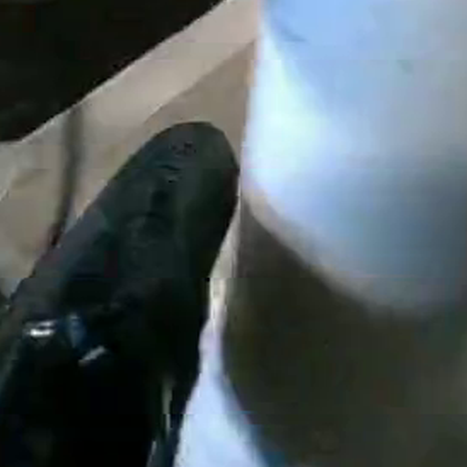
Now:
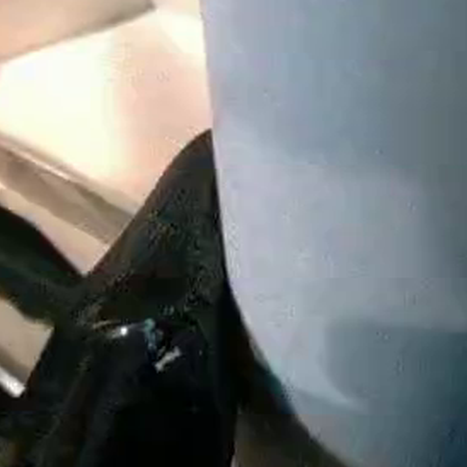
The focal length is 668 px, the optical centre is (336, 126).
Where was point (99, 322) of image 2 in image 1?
on the gripper
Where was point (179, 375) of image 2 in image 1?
on the gripper
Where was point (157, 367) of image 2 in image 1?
on the gripper
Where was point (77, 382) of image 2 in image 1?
on the gripper
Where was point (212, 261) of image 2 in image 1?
on the gripper
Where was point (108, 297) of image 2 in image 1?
on the gripper
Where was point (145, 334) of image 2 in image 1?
on the gripper
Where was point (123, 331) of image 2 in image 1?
on the gripper
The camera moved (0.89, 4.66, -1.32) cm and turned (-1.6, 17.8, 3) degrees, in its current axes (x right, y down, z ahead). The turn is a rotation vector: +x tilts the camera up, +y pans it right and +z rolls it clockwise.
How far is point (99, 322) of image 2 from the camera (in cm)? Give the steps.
Match in image 1: it moves with the camera, so can't triangulate
Estimated depth: about 6.8 cm
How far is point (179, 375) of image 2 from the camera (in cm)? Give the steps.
Match in image 1: it moves with the camera, so can't triangulate
Estimated depth: about 6.8 cm
